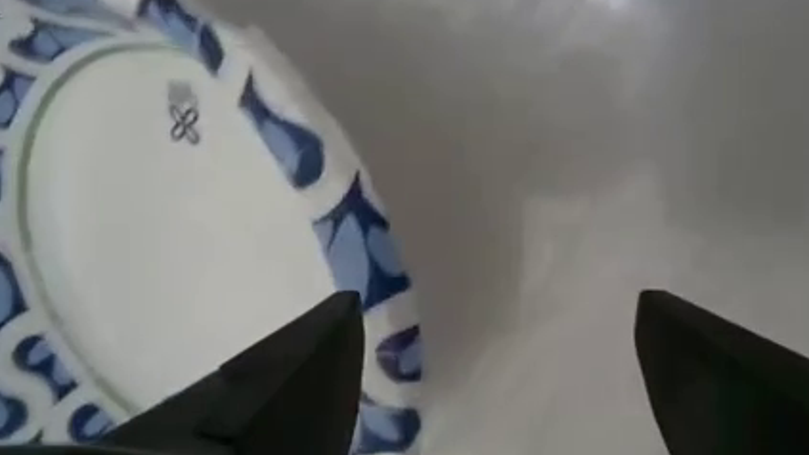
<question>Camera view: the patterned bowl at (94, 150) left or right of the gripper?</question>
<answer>left</answer>
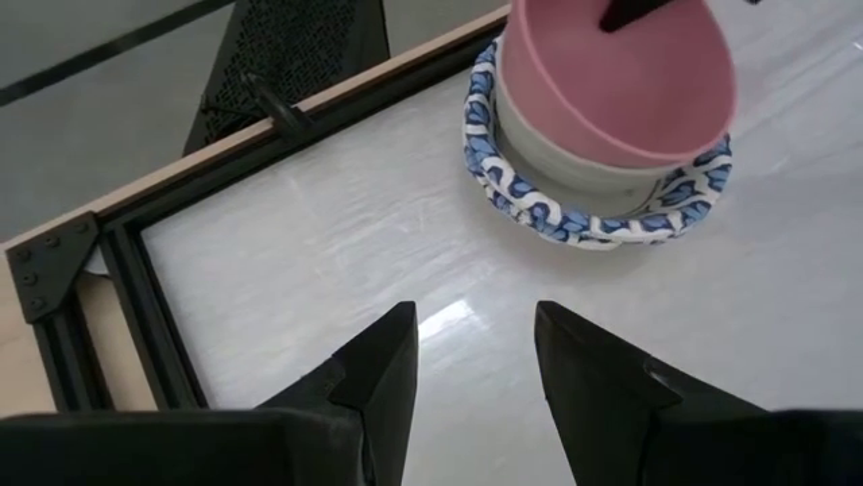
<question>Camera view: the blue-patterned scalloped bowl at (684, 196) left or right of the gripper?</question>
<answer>right</answer>
